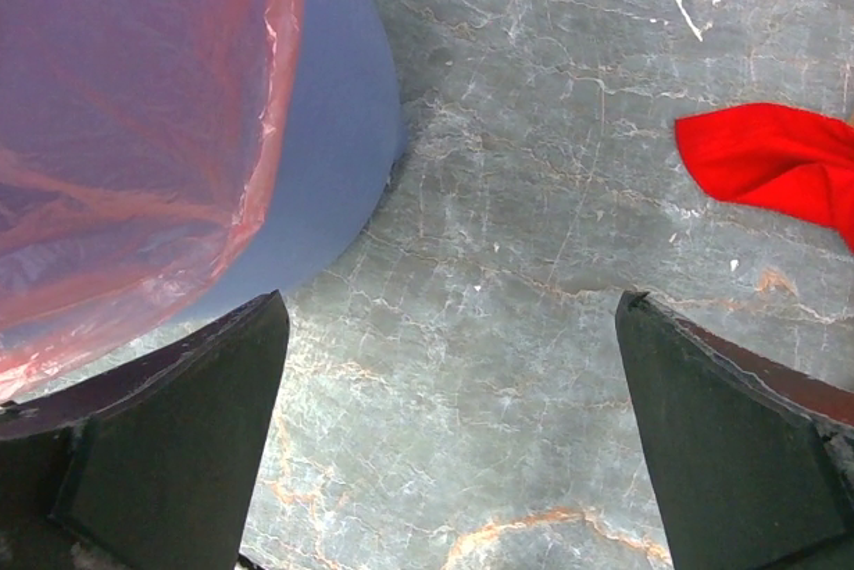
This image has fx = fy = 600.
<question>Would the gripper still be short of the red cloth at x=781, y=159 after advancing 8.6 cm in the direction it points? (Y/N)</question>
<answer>Y</answer>
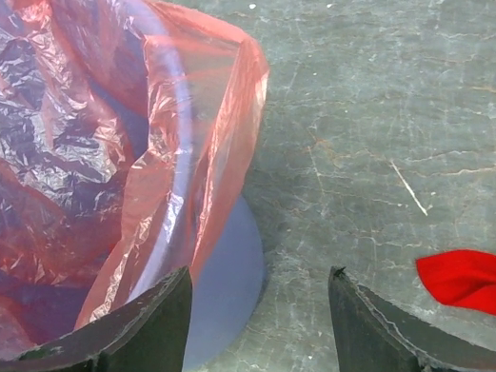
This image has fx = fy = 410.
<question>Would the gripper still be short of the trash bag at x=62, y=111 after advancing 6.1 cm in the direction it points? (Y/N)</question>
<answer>Y</answer>
